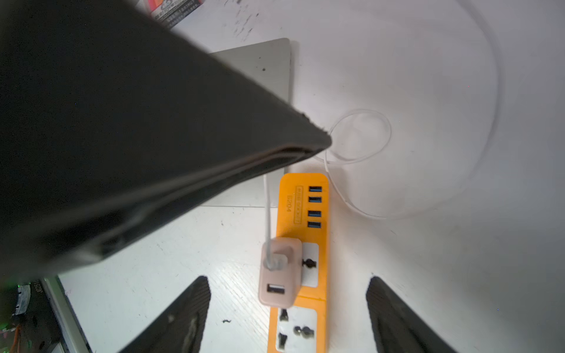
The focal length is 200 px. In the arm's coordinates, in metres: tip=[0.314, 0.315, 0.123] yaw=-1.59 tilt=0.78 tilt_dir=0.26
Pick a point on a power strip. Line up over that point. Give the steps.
Power strip: pixel (297, 324)
Going straight down, the gripper lands at: (305, 268)
Offset right in the picture ≈ -0.011 m
Offset up in the picture ≈ -0.044 m
Picture right, in the arm's axes = (cos(yaw), sin(yaw)) = (cos(-1.59), sin(-1.59)) = (-0.019, -1.000)
Picture up, in the arm's axes = (-sin(yaw), cos(yaw)) = (1.000, -0.019)
Move = offset right · picture right + offset up · picture up = -0.011 · (-0.019, -1.000) + (-0.044) · (1.000, -0.019) = (-0.044, 0.012) m
Goal = tip + move = (0.314, 0.315) + (-0.044, 0.012) = (0.270, 0.327) m
Length of the move = √((-0.044)² + 0.012²) = 0.046 m
Lined up already (within 0.02 m)? 0.046 ≥ 0.02, so no
